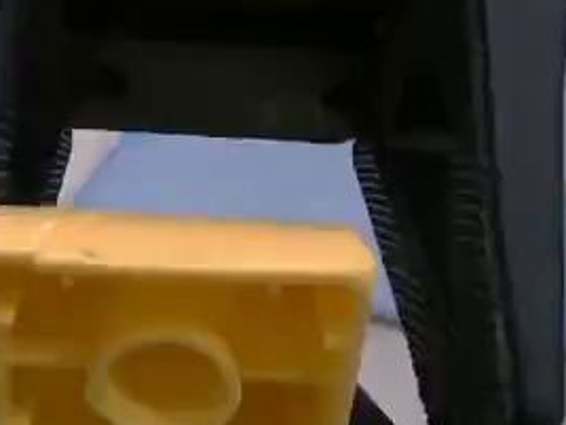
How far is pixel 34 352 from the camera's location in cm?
6.8

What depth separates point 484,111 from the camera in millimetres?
77

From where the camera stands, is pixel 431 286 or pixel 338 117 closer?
pixel 431 286

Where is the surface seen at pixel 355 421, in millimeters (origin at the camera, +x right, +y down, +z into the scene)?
(7, 20, 82)

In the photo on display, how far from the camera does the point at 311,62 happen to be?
0.424 feet

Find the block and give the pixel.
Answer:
(167, 417)

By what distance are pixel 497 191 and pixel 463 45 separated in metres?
0.016

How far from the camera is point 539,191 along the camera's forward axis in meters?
0.075

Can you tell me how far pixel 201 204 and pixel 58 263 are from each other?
598mm

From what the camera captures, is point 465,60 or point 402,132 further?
point 402,132

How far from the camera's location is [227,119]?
0.453 ft

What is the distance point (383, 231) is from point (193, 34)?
1.66 inches

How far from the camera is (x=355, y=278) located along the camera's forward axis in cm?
6.6

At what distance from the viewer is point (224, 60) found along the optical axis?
128mm

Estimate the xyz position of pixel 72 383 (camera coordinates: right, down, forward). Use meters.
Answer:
(-0.018, 0.014, 0.070)

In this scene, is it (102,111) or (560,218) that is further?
(102,111)

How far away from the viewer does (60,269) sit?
6.3 centimetres
